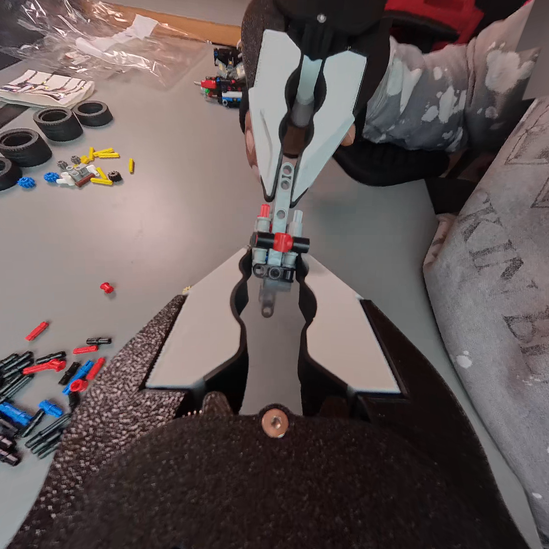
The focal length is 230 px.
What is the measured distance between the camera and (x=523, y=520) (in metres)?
0.153

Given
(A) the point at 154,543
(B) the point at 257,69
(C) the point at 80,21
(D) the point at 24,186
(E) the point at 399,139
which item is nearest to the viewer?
(A) the point at 154,543

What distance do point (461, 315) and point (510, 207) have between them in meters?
0.093

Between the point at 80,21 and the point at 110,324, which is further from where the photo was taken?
the point at 80,21

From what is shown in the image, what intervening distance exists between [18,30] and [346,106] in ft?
1.961

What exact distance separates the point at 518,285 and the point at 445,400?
175mm

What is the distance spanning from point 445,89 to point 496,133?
8.0 centimetres

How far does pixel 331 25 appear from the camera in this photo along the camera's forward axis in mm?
139

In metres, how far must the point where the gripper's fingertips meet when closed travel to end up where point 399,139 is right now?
0.273

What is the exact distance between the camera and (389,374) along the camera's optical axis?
6.6cm

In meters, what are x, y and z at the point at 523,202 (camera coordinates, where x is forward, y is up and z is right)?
(0.174, 0.055, 0.189)

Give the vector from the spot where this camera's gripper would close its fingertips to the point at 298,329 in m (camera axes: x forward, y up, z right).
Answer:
(0.054, -0.064, 0.022)

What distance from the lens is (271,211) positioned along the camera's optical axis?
13.3cm

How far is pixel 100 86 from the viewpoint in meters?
0.377

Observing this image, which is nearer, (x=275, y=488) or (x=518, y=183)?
(x=275, y=488)

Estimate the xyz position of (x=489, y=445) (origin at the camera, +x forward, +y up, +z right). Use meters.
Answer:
(0.174, -0.129, 0.163)

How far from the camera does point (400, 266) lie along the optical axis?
253 mm

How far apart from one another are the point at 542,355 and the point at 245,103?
0.902 feet

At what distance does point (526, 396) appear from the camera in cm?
16.4

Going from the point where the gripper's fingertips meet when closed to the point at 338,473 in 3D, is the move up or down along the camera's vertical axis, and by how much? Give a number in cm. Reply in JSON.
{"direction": "down", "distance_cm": 5.3}

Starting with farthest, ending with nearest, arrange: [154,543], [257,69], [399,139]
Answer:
1. [399,139]
2. [257,69]
3. [154,543]

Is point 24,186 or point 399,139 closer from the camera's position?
point 24,186

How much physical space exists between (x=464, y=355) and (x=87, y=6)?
811 millimetres

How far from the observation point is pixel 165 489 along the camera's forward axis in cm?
4.2

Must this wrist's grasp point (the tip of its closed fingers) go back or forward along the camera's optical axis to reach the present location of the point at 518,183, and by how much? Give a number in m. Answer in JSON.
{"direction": "forward", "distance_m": 0.028}

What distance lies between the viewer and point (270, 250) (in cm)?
11.5

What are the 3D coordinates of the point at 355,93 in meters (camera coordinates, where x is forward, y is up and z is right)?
(0.138, 0.108, 0.048)
